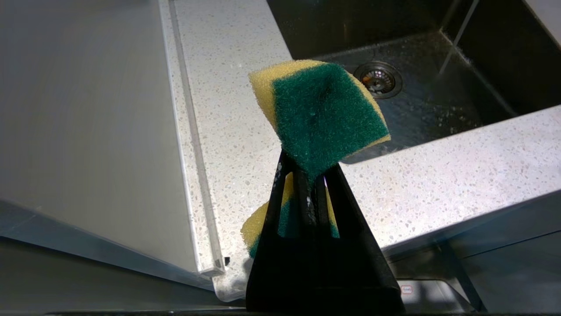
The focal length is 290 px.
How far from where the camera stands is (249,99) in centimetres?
38.7

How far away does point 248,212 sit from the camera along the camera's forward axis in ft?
1.014

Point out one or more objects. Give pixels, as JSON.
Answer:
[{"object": "yellow-and-green scrubbing sponge", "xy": [322, 112]}]
